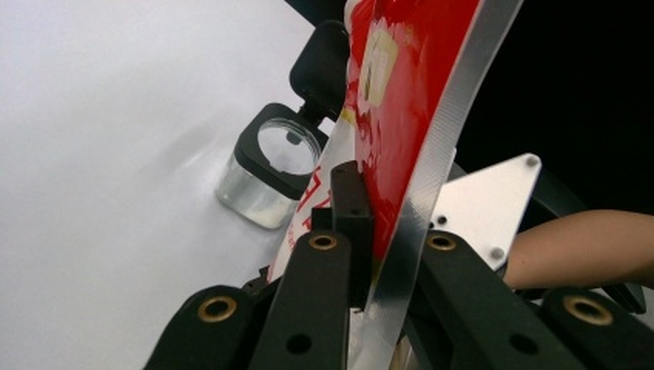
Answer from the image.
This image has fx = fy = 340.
| camera depth of the jar at (266, 165) | 0.25 metres |
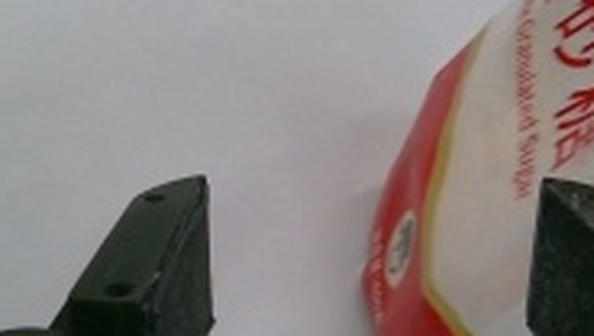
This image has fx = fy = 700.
| camera depth of pixel (192, 37) | 0.27 metres |
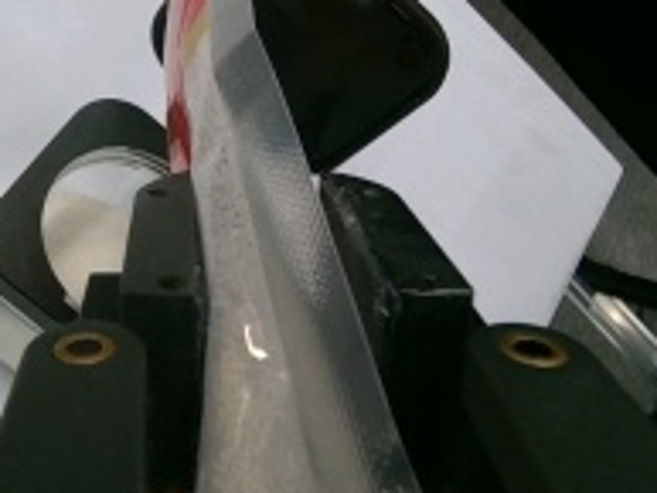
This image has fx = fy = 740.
| camera depth of the bag at (267, 324) | 0.08 metres |
